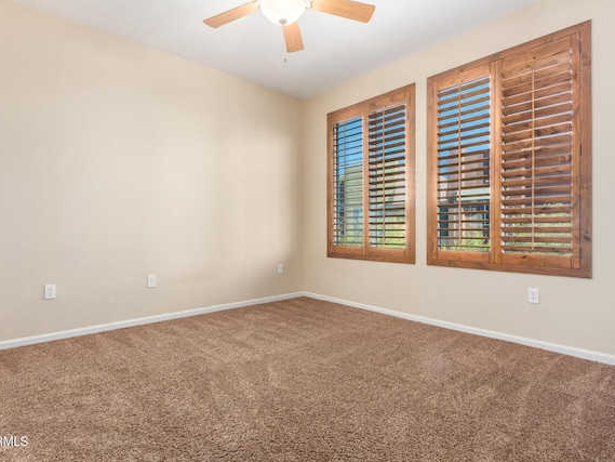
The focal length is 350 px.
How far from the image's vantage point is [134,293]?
3.35 m

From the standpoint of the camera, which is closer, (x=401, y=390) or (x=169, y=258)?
(x=401, y=390)

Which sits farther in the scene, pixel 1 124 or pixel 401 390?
pixel 1 124

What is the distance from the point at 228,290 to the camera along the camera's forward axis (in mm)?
4086

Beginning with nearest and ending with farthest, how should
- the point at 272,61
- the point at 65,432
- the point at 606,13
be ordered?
the point at 65,432, the point at 606,13, the point at 272,61

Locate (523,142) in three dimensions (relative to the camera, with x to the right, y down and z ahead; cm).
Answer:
(171, -70, 285)

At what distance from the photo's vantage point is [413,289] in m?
3.64

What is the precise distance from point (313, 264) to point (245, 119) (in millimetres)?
2046

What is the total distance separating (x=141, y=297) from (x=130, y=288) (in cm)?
14

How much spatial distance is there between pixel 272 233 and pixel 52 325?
8.10ft

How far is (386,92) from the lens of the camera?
388 cm

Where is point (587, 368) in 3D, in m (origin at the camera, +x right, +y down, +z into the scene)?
(1.84, 0.91, 2.38)

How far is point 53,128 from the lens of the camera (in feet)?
9.41

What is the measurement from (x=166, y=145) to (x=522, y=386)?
11.6 feet

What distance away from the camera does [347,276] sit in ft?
14.2

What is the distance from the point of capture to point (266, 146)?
14.6ft

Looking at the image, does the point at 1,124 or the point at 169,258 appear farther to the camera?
the point at 169,258

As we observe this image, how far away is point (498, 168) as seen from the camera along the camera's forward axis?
9.81ft

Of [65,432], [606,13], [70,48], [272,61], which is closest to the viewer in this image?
[65,432]

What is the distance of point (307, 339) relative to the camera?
299 cm

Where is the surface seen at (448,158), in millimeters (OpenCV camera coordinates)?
(1314, -679, 3349)

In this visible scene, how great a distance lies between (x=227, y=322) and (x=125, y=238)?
49.7 inches

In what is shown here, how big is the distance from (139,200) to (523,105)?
3463 millimetres
